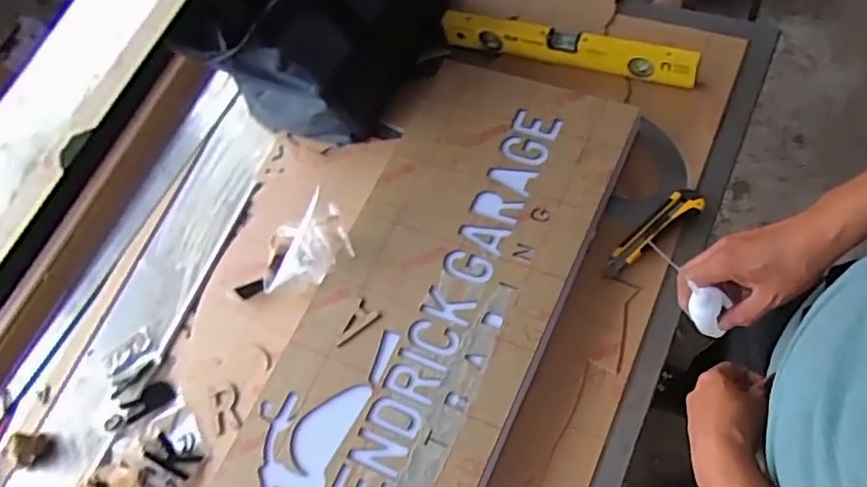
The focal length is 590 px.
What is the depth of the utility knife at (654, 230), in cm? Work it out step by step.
Edge pixels: (605, 271), (702, 196)
Real span parallel to the image plane: about 16.0 cm
Span in the image = sqrt((702 - 605)^2 + (271 - 196)^2) = 123 px
Depth = focal length * real span / span in the image = 590 * 16.0 / 123 = 76.7 cm
